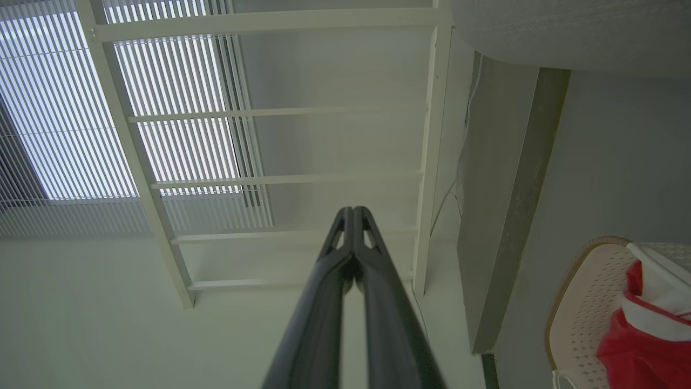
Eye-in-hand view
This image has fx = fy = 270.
Could you estimate how far the surface at column 620, row 326 is from the camera?
Answer:
14.3 inches.
How far is the surface at column 207, row 201 from where the picture was taken?
Answer:
38.9 inches.
Judging by depth only, is the surface at column 270, row 334 nearer to the viewer than the surface at column 295, row 200?
Answer:
Yes.
Find the depth of the surface at column 60, row 115.
Answer:
36.7 inches.
